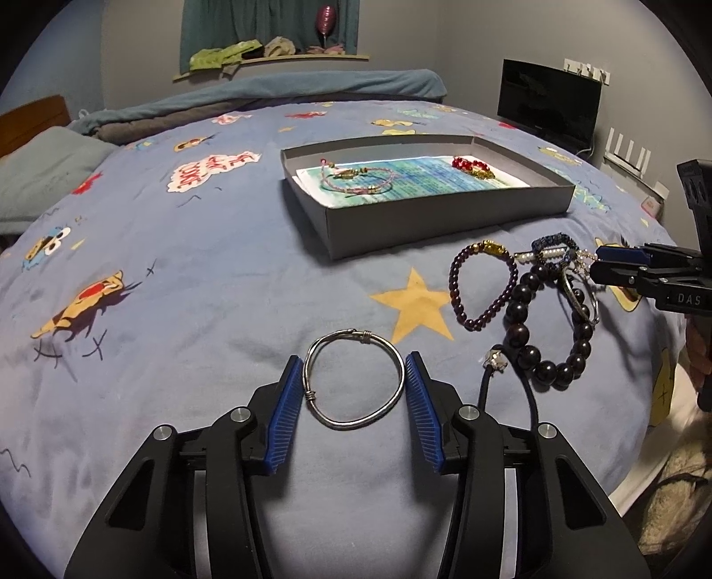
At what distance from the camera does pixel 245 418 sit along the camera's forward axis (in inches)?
2.77

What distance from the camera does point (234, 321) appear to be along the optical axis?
5.35 inches

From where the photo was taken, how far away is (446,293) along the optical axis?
0.159 meters

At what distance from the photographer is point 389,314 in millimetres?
147

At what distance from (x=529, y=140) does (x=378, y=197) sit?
0.712 metres

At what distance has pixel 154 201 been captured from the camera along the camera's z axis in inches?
10.53

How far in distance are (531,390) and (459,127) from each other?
0.704m

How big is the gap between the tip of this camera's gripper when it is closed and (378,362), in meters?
0.011

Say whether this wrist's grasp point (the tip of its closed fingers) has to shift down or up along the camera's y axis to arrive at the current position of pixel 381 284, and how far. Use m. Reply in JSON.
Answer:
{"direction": "up", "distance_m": 0.040}

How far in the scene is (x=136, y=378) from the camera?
0.325ft

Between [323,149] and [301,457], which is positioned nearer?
[301,457]

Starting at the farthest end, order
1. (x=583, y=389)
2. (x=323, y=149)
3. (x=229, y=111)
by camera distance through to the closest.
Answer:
(x=229, y=111) > (x=323, y=149) > (x=583, y=389)

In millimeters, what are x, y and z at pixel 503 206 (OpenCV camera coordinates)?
(121, -72, 195)

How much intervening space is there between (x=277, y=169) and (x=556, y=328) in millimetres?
344

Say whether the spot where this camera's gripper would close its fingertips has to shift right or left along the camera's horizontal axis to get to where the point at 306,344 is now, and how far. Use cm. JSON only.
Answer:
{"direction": "left", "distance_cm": 2.4}

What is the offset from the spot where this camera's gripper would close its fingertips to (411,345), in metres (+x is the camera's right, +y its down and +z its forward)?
(0.028, -0.009, 0.005)

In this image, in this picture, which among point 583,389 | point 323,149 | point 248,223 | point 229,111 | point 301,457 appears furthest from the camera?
point 229,111

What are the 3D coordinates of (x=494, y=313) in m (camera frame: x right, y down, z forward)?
(0.084, 0.011, 0.153)

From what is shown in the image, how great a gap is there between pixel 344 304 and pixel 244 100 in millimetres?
1165

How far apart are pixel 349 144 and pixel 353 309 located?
0.245m

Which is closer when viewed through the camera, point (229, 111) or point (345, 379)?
point (345, 379)

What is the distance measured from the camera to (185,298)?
0.478 feet

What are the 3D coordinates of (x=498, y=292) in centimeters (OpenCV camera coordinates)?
(9.3, -0.1, 16.2)

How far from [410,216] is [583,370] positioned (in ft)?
0.497

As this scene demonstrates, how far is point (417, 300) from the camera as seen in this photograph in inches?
6.05

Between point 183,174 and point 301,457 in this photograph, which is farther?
point 183,174

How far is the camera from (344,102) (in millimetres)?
920
